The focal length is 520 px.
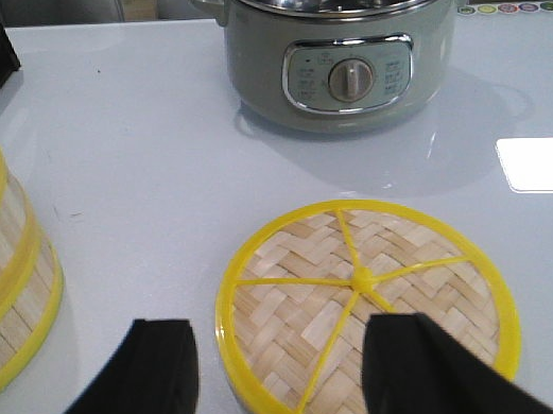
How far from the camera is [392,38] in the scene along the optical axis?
46.3 cm

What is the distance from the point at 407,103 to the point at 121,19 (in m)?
0.49

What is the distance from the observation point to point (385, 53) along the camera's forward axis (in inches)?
18.40

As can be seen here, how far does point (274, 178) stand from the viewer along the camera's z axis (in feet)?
1.70

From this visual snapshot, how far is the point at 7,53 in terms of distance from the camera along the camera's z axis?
67.0 cm

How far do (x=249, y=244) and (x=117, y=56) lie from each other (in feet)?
1.32

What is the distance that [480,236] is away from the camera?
0.45 meters

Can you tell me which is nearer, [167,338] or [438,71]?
[167,338]

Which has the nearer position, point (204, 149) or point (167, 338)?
point (167, 338)

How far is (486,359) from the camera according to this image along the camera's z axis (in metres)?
0.35

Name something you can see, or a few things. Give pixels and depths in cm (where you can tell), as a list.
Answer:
- woven bamboo lid (366, 316)
- grey-green electric pot (340, 50): 46.0 cm

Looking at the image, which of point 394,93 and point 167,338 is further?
point 394,93

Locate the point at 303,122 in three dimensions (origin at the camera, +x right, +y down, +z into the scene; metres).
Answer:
(0.027, -0.085, 0.526)

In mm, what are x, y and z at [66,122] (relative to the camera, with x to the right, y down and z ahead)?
(-242, -97, 603)

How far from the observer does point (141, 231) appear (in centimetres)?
47.8

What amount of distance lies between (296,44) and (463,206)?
0.21 metres

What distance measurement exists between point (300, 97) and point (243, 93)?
84 mm

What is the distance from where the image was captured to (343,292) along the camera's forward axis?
37.3 cm
